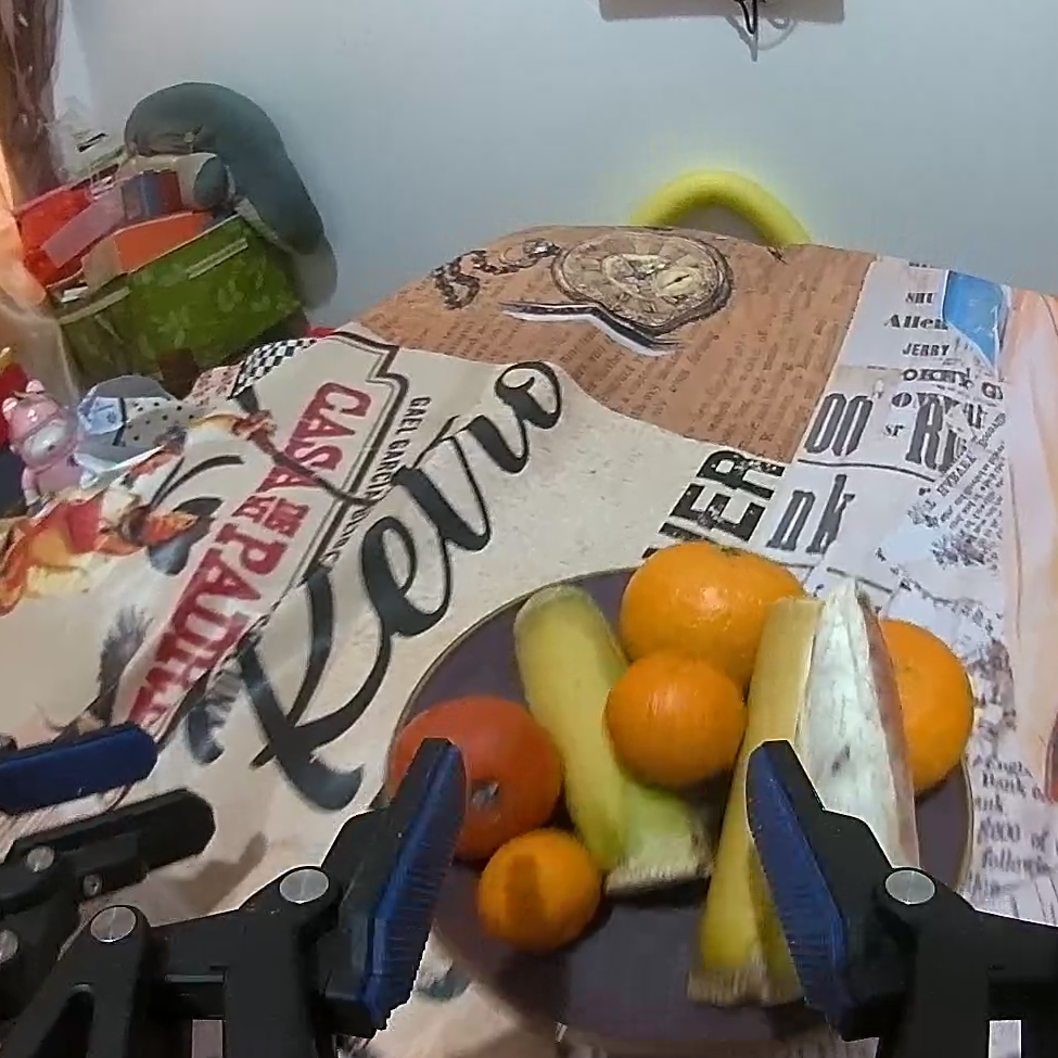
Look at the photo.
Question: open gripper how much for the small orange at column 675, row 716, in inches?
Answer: The true width of the small orange at column 675, row 716 is 1.5 in.

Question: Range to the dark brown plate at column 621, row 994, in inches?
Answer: The range from the camera to the dark brown plate at column 621, row 994 is 6.3 in.

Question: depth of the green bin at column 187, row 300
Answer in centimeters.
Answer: The z-distance from the camera to the green bin at column 187, row 300 is 110.8 cm.

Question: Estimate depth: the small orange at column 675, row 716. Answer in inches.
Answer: From where the picture was taken, the small orange at column 675, row 716 is about 6.7 in away.

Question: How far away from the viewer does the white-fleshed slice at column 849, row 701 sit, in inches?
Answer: Seen from the camera, the white-fleshed slice at column 849, row 701 lies at a depth of 5.5 in.

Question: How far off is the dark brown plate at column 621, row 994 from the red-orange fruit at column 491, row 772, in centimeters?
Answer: The red-orange fruit at column 491, row 772 and the dark brown plate at column 621, row 994 are 7.2 cm apart.

